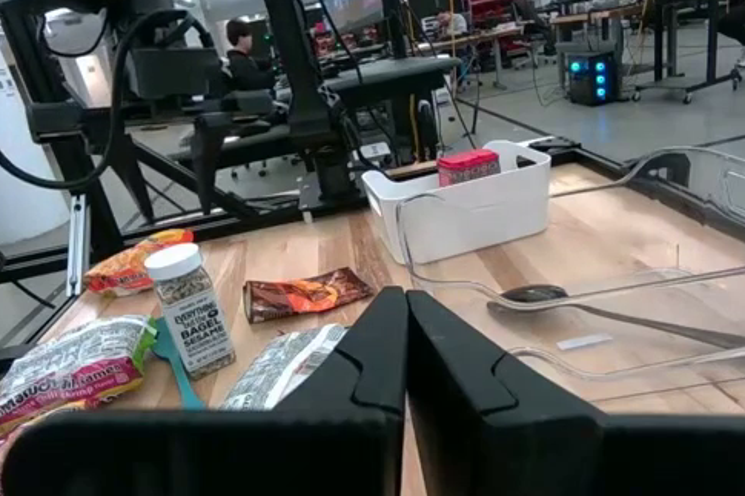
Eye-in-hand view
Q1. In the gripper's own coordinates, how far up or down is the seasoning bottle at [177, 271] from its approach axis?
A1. It's 118 mm down.

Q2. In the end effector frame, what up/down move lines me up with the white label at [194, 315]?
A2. Offset is 162 mm down.

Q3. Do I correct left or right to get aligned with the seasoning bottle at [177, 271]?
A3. The seasoning bottle? left.

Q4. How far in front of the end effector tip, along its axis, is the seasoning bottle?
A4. Roughly 263 mm ahead of the tips.

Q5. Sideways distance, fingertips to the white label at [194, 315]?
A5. 150 mm left, approximately.

